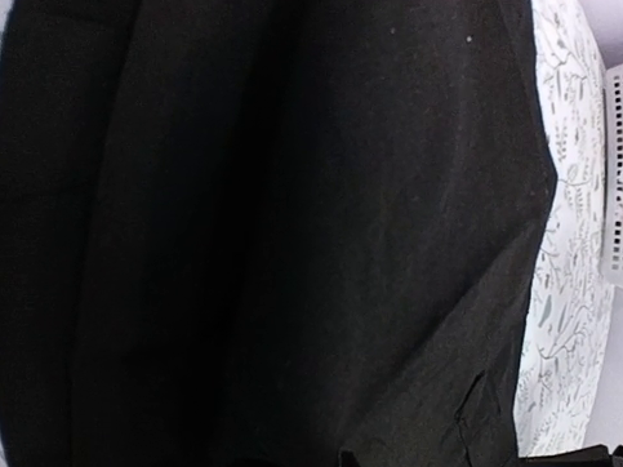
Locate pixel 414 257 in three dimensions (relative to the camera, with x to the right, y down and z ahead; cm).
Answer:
(3.4, 0.8, 14.1)

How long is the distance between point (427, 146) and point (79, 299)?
0.112 metres

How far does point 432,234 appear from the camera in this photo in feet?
0.485

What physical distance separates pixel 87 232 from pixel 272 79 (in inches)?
2.13

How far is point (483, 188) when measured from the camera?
0.590 ft

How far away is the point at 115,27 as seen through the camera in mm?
74

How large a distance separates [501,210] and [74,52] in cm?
18.2

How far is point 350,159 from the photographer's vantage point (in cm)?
11.1

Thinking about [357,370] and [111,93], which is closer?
[111,93]

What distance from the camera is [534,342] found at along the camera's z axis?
28.3cm

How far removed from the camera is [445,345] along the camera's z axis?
0.519 feet

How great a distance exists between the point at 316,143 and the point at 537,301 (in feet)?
0.797

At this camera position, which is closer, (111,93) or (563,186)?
(111,93)

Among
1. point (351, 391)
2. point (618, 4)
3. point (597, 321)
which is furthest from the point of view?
point (597, 321)

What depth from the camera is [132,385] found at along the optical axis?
82mm

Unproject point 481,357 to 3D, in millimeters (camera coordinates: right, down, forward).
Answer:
(78, 57, 186)

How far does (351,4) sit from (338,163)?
0.044 meters

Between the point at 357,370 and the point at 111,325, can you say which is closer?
the point at 111,325

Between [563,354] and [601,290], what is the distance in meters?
0.206

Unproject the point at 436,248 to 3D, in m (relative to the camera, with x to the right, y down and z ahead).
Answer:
(0.044, 0.005, 0.151)

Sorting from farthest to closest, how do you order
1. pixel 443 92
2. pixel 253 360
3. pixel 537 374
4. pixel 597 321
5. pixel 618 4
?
pixel 597 321
pixel 618 4
pixel 537 374
pixel 443 92
pixel 253 360

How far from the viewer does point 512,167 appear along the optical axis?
0.662 ft

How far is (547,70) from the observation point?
28.0 cm
